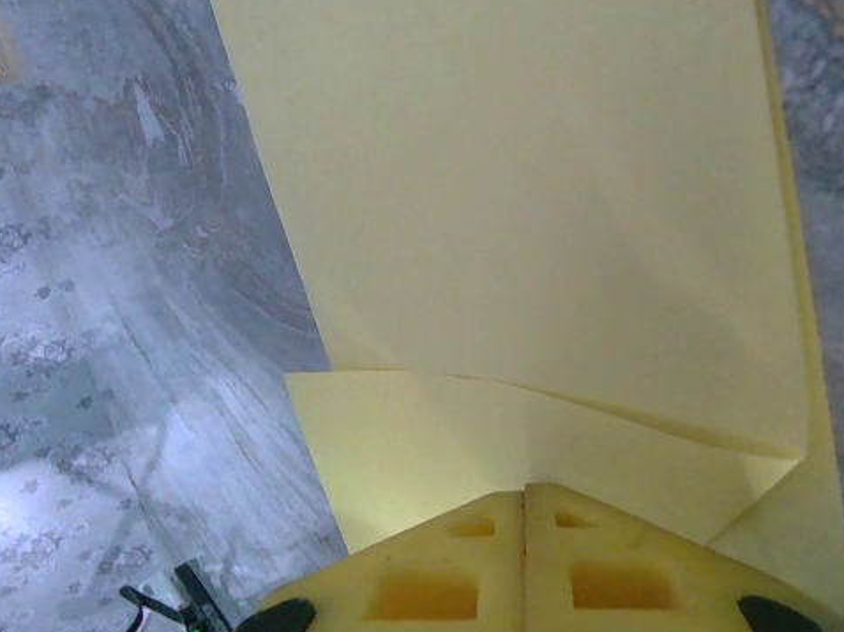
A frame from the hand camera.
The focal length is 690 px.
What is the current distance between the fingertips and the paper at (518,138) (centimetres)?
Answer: approx. 5.2cm
